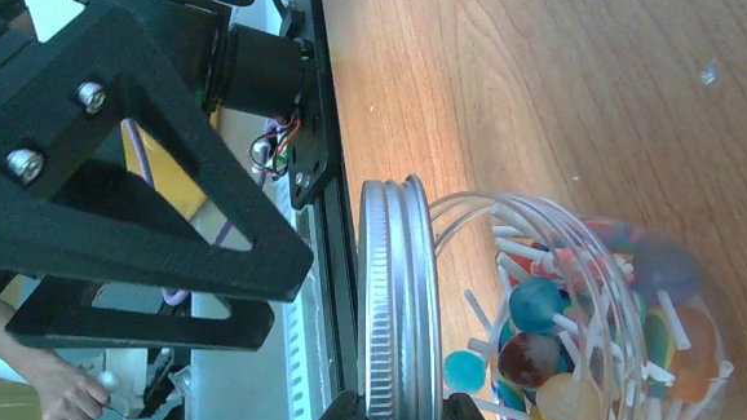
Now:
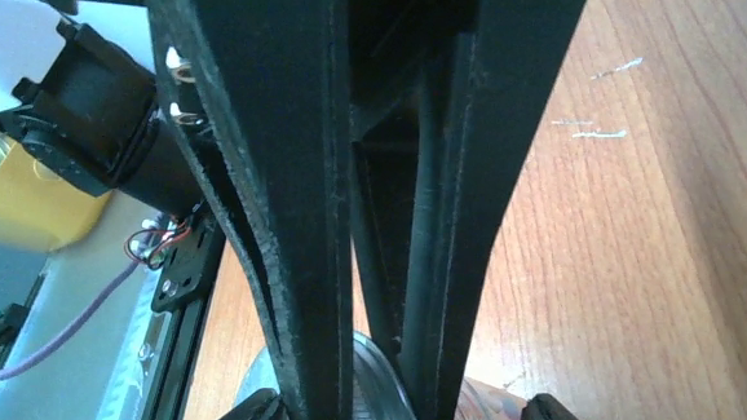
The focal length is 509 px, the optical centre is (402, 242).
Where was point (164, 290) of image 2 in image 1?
[299, 182]
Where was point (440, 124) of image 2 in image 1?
moved
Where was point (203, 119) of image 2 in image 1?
moved
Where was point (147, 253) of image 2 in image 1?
[270, 162]
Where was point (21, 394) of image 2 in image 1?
hidden
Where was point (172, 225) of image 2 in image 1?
[281, 126]
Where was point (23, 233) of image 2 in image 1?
hidden
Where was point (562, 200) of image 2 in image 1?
out of view
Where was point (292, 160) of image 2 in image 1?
moved
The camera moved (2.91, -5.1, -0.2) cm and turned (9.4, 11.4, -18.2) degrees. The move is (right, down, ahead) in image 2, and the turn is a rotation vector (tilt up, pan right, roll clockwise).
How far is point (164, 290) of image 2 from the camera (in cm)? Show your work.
Match in image 1: (299, 182)
Lens distortion: small
Without the rotation = (299, 182) rotated by (-9.4, -11.4, 18.2) degrees = (203, 217)
Disparity in y = 217 - 290 = -73 px
Pixels from centre = 217 - 242 = -25 px
Depth = (focal length * move down - pixels from centre * move ahead) / disparity = (509 * (-5.1) - (-25) * (-0.2)) / (-73) = (-2595.9 - 5) / (-73) = -2600.9 / (-73) = 35.6 cm
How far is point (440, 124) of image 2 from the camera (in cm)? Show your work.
Match in image 1: it moved, so can't triangulate
Depth by eye: about 7.4 cm
